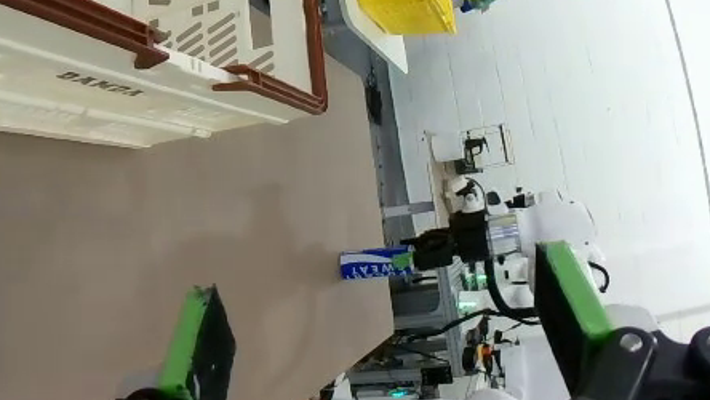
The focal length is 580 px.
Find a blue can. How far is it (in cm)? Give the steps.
Location: (382, 261)
Endpoints: (341, 265), (411, 261)
Apparent span = √((411 − 341)² + (265 − 261)²) = 70 px
Real span ≈ 12.4 cm
Distance = focal length × real span ÷ apparent span = 580 × 12.4 ÷ 70 = 102.7 cm
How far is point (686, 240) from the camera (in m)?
3.80
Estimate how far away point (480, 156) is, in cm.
301.2
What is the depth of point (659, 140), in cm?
396.7
